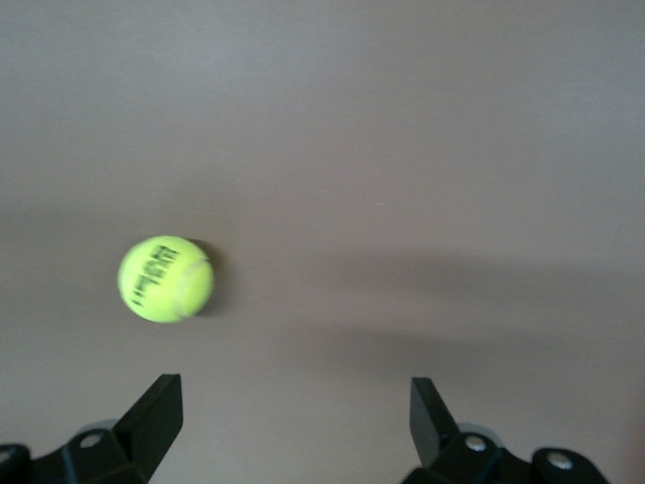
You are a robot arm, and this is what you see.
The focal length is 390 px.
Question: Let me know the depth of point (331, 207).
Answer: 316 millimetres

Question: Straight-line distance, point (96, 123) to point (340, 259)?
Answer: 225 millimetres

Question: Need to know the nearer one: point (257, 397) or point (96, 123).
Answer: point (96, 123)

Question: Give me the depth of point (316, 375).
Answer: 351 millimetres

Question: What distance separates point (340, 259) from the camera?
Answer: 326 millimetres

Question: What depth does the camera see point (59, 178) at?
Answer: 321 millimetres

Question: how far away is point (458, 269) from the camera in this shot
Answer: 322 millimetres

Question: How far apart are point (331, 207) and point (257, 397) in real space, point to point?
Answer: 190 millimetres

